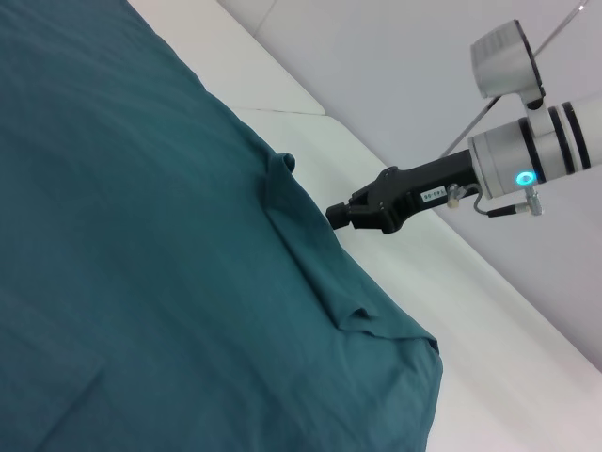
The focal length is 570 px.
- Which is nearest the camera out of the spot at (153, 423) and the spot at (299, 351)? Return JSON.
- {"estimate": "spot at (153, 423)"}
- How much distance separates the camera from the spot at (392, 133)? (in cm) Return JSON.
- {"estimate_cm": 87.0}
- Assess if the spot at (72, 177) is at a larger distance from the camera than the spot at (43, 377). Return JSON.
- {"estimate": true}
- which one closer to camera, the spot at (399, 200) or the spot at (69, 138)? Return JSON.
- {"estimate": "spot at (69, 138)"}
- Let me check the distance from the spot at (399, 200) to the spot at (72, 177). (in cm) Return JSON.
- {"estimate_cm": 27.8}
